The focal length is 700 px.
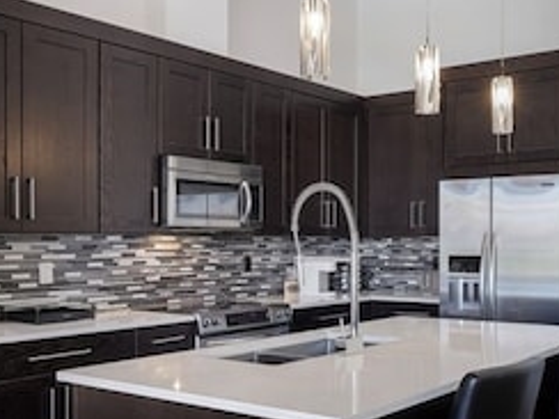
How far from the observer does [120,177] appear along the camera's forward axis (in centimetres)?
413

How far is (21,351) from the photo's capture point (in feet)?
11.1

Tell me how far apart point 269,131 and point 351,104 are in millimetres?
910

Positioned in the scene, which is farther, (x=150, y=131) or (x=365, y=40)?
(x=365, y=40)

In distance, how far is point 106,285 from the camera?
4471 millimetres

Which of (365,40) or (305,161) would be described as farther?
(365,40)

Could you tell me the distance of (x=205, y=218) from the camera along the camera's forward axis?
4.49 meters

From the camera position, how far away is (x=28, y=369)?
3.41m

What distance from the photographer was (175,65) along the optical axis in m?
4.43

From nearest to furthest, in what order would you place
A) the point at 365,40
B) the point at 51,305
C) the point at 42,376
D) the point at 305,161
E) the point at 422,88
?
the point at 422,88 → the point at 42,376 → the point at 51,305 → the point at 305,161 → the point at 365,40

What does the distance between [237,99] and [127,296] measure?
1.45 meters

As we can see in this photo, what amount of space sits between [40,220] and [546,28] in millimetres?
3840

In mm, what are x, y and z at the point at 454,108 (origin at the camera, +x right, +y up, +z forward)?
(1257, 718, 4855)

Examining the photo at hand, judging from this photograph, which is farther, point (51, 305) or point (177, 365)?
point (51, 305)

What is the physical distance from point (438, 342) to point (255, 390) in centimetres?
105

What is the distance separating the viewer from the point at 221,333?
4.17m

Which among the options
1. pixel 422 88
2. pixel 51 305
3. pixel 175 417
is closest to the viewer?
pixel 175 417

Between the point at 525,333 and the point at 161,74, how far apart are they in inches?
104

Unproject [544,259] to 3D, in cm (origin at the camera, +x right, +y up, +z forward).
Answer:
(166, -31, 414)

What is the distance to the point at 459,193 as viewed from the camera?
4.65 meters

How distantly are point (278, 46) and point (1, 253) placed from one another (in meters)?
2.81

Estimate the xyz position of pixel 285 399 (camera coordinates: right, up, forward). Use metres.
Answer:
(0.02, -0.49, 1.79)

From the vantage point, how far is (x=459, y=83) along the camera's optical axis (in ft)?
15.9
